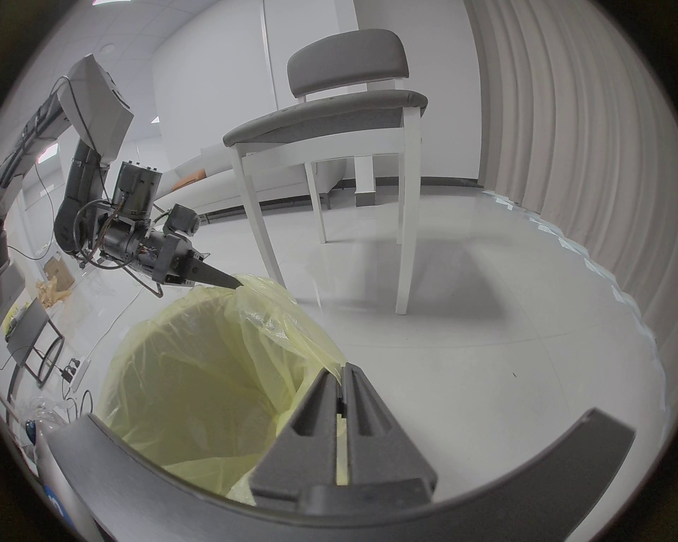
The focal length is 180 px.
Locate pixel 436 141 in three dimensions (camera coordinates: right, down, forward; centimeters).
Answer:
(95.3, -126.1, 143.4)

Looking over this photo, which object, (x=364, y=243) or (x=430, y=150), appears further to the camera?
(x=430, y=150)

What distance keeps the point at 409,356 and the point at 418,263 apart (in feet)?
1.167

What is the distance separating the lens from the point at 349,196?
152.6 cm

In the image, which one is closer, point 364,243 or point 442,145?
point 364,243

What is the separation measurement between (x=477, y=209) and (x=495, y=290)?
878mm

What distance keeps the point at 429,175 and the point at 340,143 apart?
1.858m

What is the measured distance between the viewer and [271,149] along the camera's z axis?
284 mm

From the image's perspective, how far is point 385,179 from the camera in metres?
1.764

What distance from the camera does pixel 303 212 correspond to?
129.0 centimetres

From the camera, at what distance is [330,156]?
0.895ft

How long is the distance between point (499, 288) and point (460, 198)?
3.792 feet

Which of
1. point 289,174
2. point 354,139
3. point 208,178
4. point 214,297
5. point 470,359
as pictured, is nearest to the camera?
point 214,297

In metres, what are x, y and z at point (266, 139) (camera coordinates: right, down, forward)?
(-0.152, -0.274, 0.318)

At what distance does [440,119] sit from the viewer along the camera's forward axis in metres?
1.292

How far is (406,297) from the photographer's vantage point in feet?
1.323

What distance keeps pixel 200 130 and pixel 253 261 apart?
2.248 metres

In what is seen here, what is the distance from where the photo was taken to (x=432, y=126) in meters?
1.357

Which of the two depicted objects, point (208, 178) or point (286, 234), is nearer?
point (286, 234)

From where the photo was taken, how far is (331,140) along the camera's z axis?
0.256 meters

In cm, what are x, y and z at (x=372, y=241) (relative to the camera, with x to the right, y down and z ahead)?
(14.6, -12.7, 77.6)

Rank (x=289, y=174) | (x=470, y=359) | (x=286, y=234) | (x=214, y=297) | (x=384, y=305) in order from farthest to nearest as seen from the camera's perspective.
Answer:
(x=289, y=174) → (x=286, y=234) → (x=384, y=305) → (x=470, y=359) → (x=214, y=297)

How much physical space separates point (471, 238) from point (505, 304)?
41.8cm
